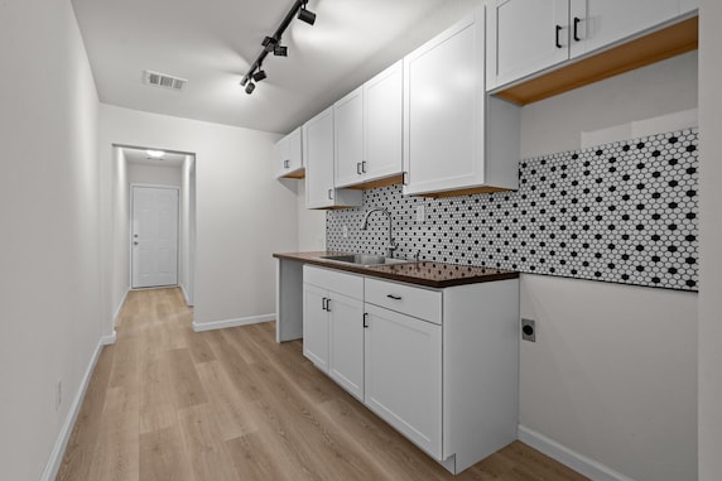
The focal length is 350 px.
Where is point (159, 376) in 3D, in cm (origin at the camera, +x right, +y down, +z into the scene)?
(-162, 110, 273)

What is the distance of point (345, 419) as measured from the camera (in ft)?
6.96

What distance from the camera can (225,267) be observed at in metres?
4.20

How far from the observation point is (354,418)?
7.02ft

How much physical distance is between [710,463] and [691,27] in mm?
1368

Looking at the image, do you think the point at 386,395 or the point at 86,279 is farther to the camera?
the point at 86,279

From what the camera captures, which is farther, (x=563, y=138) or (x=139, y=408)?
(x=139, y=408)

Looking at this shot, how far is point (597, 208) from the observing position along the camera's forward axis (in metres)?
1.64

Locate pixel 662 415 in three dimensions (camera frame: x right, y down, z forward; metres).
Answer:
(1.22, 0.72, 1.44)

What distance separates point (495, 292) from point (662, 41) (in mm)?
1198

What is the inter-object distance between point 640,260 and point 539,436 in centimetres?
104

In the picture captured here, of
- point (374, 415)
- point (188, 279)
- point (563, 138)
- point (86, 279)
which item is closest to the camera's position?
point (563, 138)

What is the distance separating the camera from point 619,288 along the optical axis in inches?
61.7

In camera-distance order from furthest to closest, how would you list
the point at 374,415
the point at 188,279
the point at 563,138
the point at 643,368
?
1. the point at 188,279
2. the point at 374,415
3. the point at 563,138
4. the point at 643,368

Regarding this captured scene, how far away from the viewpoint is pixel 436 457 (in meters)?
1.64

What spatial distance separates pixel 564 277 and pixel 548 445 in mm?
872

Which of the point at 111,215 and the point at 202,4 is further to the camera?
the point at 111,215

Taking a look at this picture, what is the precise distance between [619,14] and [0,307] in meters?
2.31

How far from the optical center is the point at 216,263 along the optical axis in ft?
13.6

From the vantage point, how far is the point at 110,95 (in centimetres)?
328

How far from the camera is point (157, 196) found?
6.85 meters

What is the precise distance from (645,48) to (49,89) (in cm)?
256

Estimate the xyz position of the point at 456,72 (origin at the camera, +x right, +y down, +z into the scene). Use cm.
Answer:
(51, -90, 190)
